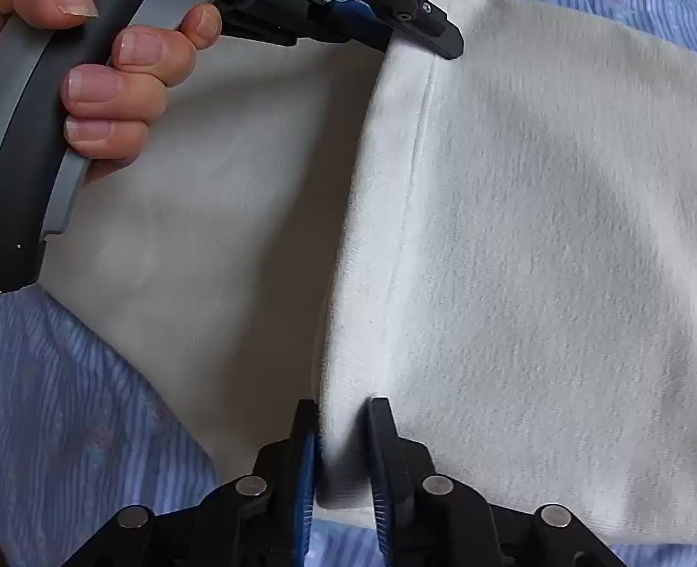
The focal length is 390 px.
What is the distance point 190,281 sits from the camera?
168 millimetres

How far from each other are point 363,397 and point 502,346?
0.165 ft

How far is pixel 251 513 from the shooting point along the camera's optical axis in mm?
68

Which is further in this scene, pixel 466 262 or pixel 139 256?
pixel 139 256

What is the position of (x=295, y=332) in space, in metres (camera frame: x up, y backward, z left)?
(-0.019, -0.149, 0.020)

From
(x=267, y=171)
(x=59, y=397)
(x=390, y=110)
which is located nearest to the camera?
(x=390, y=110)

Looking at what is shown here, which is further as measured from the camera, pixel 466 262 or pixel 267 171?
pixel 267 171

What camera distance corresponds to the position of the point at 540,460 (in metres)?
0.112

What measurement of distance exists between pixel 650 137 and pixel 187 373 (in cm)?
23.5

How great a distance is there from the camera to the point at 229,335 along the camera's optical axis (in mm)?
157

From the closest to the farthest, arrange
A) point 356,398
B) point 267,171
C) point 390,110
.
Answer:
point 356,398
point 390,110
point 267,171

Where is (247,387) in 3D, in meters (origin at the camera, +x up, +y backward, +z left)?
(-0.041, -0.150, 0.041)

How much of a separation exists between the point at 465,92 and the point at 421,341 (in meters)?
0.108

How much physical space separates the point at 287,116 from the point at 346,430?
0.465 feet

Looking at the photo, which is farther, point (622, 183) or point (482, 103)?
point (482, 103)

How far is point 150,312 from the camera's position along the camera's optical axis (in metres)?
0.172

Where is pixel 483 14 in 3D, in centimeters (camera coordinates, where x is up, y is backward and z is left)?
(13.9, -15.8, -7.0)

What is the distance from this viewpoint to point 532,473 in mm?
112

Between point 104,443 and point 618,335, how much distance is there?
254mm

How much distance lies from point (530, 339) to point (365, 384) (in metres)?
0.058

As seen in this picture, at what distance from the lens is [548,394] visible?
0.381 feet

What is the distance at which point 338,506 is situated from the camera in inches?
4.46

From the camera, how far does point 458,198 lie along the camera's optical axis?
0.140 meters
